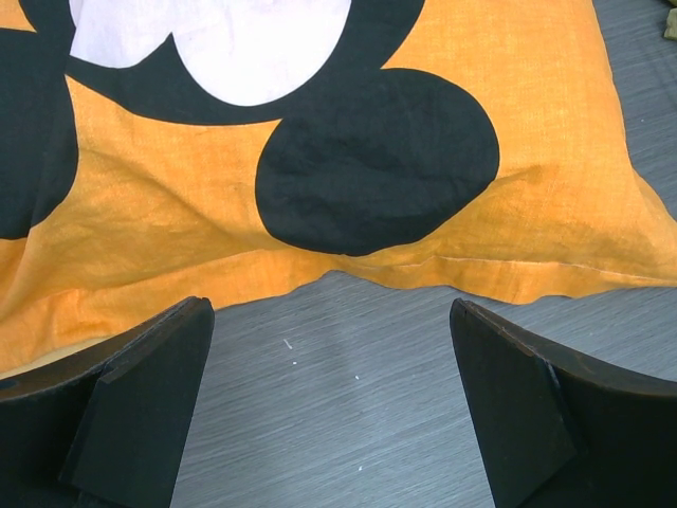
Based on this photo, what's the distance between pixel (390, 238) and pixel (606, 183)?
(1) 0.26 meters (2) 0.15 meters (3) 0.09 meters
2
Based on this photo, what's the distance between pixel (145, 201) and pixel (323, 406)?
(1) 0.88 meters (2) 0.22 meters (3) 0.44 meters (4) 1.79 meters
2
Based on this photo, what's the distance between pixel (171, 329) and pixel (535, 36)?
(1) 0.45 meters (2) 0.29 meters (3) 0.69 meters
2
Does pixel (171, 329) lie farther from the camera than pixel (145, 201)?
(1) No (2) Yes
1
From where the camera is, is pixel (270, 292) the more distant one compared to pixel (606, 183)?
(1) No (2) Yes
2
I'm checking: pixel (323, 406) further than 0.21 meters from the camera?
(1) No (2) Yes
2
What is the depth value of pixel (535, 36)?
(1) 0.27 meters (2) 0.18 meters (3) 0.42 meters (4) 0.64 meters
1
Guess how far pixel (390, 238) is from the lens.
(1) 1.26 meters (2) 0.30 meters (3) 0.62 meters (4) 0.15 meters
2
